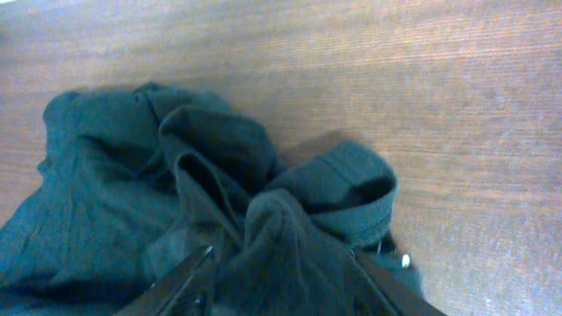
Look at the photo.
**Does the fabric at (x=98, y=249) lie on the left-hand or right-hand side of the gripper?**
Left.

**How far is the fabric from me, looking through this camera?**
23 centimeters.

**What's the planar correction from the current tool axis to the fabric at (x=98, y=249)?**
Left by 15 centimeters / down by 9 centimeters.

